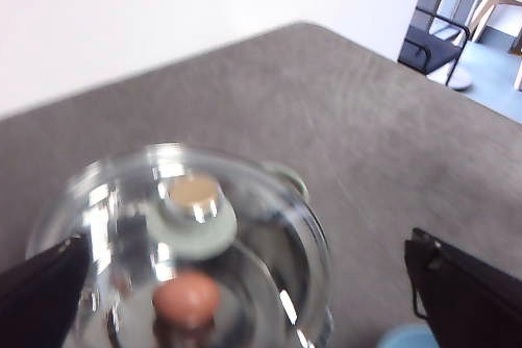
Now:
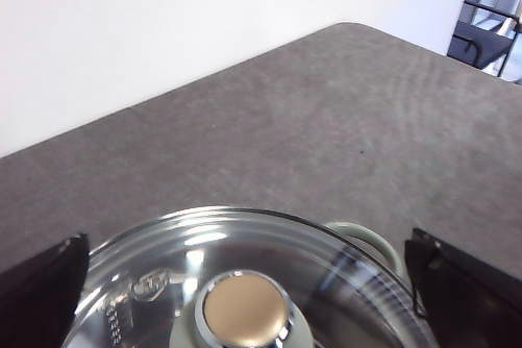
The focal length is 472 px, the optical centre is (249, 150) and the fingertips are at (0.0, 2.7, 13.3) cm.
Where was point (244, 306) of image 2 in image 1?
[193, 192]
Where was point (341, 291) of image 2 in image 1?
[259, 205]
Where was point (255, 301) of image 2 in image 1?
[200, 189]
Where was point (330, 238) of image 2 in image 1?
[258, 169]
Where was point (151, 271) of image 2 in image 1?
[135, 198]
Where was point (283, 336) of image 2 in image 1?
[215, 205]
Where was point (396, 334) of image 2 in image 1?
[293, 228]
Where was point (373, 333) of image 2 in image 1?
[277, 231]
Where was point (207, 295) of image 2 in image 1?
[172, 187]
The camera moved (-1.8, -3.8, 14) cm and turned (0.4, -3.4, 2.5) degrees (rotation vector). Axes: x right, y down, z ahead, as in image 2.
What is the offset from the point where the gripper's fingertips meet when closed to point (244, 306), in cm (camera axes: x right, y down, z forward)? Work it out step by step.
Same point in image 1: (193, 192)
Lens distortion: small
With the camera's turn undone = (193, 192) rotated by (-0.4, 3.4, -2.5) degrees = (223, 197)
Parallax in y = 197 - 306 = -109 px
Pixels from centre = 197 - 150 = 47 px
Depth = (focal length * move down - pixels from centre * move ahead) / parallax = (472 * (-3.8) - 47 * 14) / (-109) = (-1793.6 - 658) / (-109) = -2451.6 / (-109) = 22.5 cm
Right of the camera = (x - centre x) * depth / focal length = (244 - 249) * 22.5 / 472 = -0.2 cm
Down from the camera = (y - centre y) * depth / focal length = (306 - 150) * 22.5 / 472 = 7.4 cm
Offset = (right, down, depth) - fingertips = (-0.2, 7.4, 22.5) - (0.0, 2.7, 13.3) = (-0.2, 4.7, 9.2) cm
Between the fingers? no
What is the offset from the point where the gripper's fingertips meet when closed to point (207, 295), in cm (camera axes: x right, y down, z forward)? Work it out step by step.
Same point in image 1: (172, 187)
Lens distortion: small
With the camera's turn undone = (172, 187) rotated by (-0.4, 3.4, -2.5) degrees = (202, 193)
Parallax in y = 193 - 295 = -102 px
Pixels from centre = 193 - 150 = 43 px
Depth = (focal length * move down - pixels from centre * move ahead) / parallax = (472 * (-3.8) - 43 * 14) / (-102) = (-1793.6 - 602) / (-102) = -2395.6 / (-102) = 23.5 cm
Right of the camera = (x - centre x) * depth / focal length = (207 - 249) * 23.5 / 472 = -2.1 cm
Down from the camera = (y - centre y) * depth / focal length = (295 - 150) * 23.5 / 472 = 7.2 cm
Offset = (right, down, depth) - fingertips = (-2.1, 7.2, 23.5) - (0.0, 2.7, 13.3) = (-2.1, 4.5, 10.2) cm
Between the fingers? no
